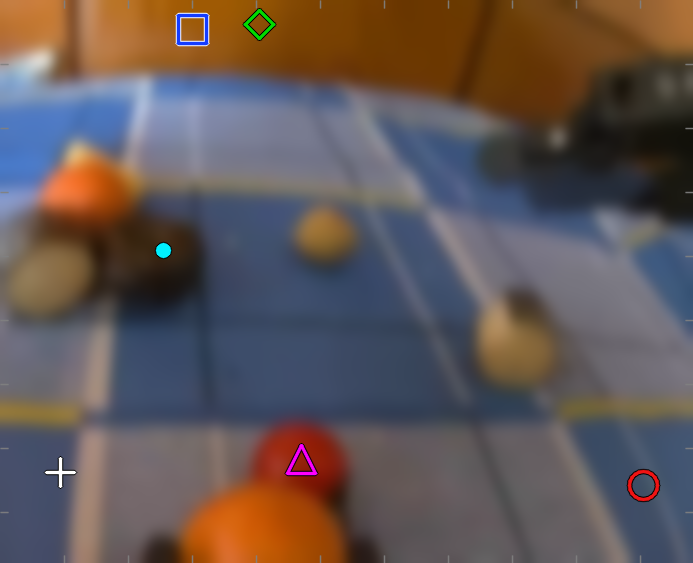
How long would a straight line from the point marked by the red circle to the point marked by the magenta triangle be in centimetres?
15.1 cm

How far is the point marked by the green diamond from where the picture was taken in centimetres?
44.8 cm

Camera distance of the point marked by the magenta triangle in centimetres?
12.7 cm

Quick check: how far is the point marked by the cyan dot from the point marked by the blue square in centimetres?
34.3 cm

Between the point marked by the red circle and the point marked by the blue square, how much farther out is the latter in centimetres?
25.2 cm

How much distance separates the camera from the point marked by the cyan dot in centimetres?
18.4 cm

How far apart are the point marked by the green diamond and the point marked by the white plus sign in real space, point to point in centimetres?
44.0 cm

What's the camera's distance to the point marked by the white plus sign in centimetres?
12.3 cm

